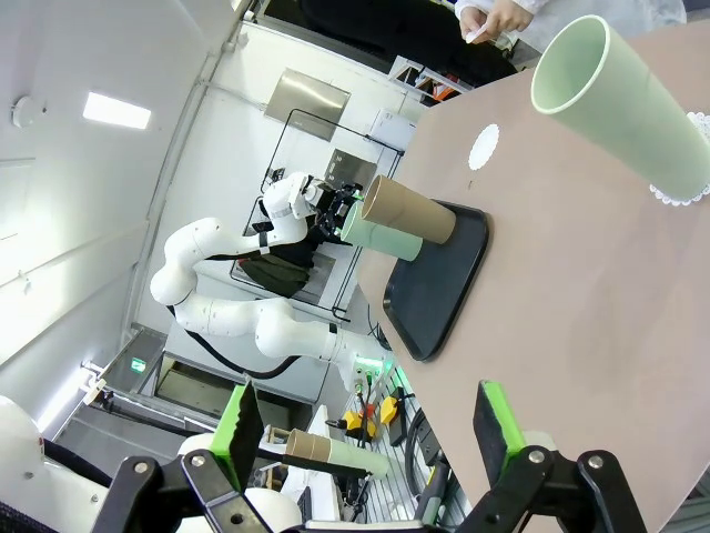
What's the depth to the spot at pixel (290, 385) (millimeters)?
about 4757 millimeters
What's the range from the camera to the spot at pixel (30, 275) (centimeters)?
about 194.0 centimeters
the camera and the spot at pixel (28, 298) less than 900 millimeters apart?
no
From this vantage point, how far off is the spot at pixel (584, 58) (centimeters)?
about 24.7 centimeters
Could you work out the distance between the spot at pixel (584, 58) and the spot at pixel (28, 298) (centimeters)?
about 287.7 centimeters
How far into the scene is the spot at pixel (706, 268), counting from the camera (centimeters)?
about 22.5 centimeters
